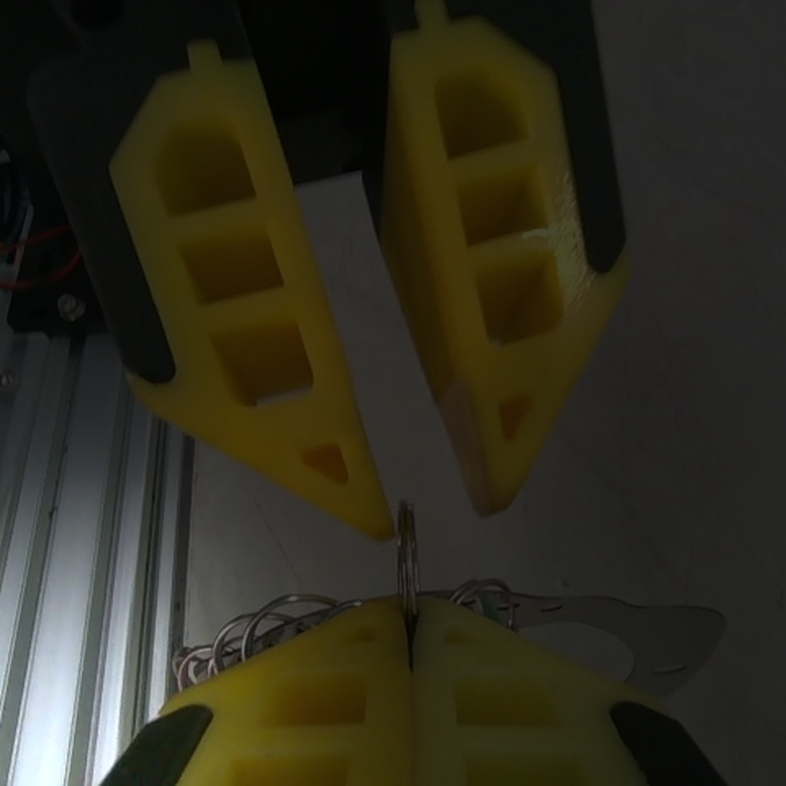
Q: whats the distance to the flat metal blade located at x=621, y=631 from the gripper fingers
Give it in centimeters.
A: 20.0 centimeters
